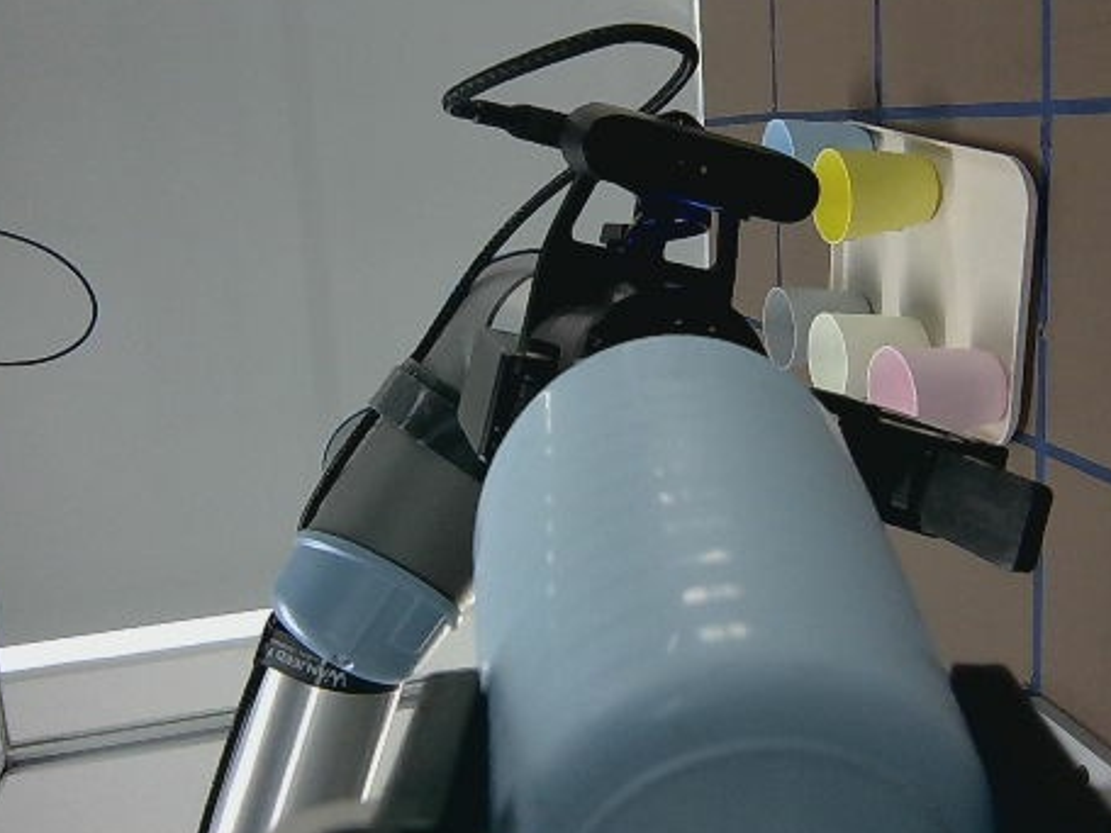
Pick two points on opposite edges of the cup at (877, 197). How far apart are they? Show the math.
Actual size ≈ 6.5 cm
Edge pixels: (877, 152), (877, 232)
Apparent size = 232 - 152 = 80 px
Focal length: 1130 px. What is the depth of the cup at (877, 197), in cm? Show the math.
Distance = focal length × actual size / apparent size = 1130 × 6.5 / 80 = 91.8 cm
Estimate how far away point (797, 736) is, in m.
0.121
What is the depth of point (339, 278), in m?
2.133
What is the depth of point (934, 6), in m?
0.898
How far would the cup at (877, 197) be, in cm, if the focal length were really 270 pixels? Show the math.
Distance = focal length × actual size / apparent size = 270 × 6.5 / 80 = 21.9 cm
